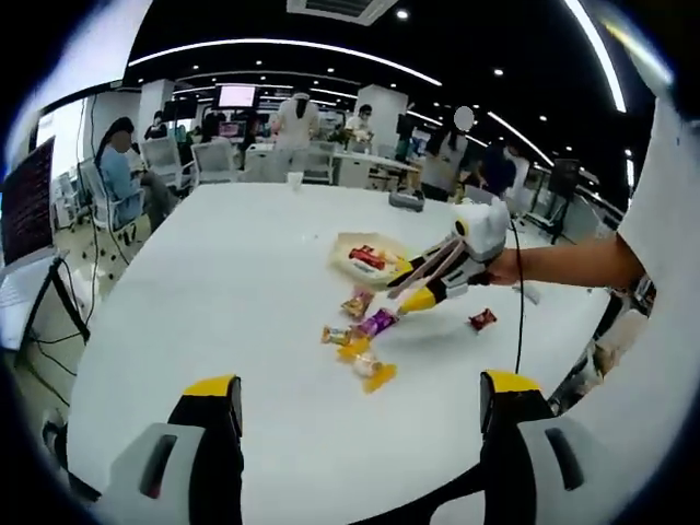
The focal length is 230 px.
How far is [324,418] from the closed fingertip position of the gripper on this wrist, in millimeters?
163

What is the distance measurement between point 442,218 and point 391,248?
56.1 centimetres

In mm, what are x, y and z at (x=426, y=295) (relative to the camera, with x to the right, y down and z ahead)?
(92, 36, 297)

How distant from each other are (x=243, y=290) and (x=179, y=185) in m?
2.071

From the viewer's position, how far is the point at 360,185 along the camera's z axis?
9.509 feet

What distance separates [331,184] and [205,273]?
269.5cm

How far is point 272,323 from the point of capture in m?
0.334

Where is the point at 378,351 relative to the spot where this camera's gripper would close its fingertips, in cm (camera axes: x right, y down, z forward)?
(3.6, 7.3, 20.6)

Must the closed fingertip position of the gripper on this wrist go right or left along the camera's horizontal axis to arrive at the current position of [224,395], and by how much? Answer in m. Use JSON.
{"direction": "left", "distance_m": 0.052}

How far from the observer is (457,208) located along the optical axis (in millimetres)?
289

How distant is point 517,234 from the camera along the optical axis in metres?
1.212

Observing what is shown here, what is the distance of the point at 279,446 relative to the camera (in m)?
0.184

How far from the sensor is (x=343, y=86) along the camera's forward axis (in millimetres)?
4726

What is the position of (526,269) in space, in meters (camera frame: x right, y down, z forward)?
(0.268, 0.001, 0.293)

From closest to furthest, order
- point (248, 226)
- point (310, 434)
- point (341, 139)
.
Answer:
point (310, 434) < point (248, 226) < point (341, 139)

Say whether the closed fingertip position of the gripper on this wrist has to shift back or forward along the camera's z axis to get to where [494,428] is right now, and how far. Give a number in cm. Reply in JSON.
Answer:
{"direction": "back", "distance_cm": 6.2}

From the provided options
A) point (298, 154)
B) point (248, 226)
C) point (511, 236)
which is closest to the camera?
point (248, 226)

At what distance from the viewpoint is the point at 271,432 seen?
0.644ft

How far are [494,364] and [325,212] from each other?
2.190 ft

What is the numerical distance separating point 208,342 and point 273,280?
7.07 inches

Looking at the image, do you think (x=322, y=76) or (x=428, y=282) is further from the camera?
(x=322, y=76)

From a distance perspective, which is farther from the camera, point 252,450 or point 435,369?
point 435,369

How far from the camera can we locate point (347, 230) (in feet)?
2.221

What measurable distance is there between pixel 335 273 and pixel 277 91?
6593 mm

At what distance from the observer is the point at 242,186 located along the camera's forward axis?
2.943 feet

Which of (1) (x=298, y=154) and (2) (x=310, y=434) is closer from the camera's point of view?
(2) (x=310, y=434)

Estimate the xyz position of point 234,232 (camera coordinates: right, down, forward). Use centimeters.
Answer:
(-32.1, -9.6, 54.6)
